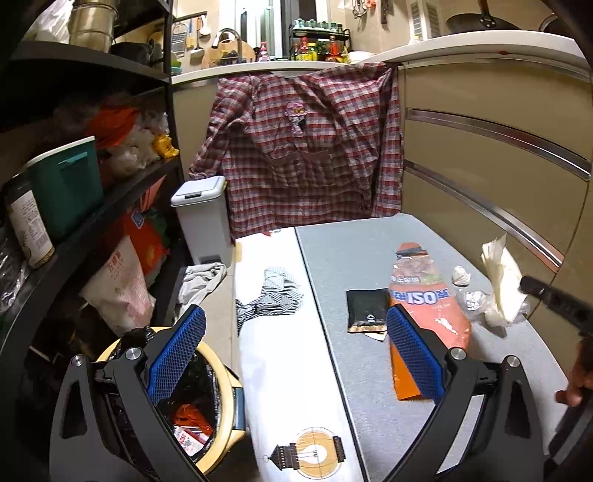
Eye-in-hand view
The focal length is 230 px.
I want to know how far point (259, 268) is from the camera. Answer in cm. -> 42.1 centimetres.
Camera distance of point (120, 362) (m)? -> 0.055 metres.
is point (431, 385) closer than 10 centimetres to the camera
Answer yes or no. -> Yes.
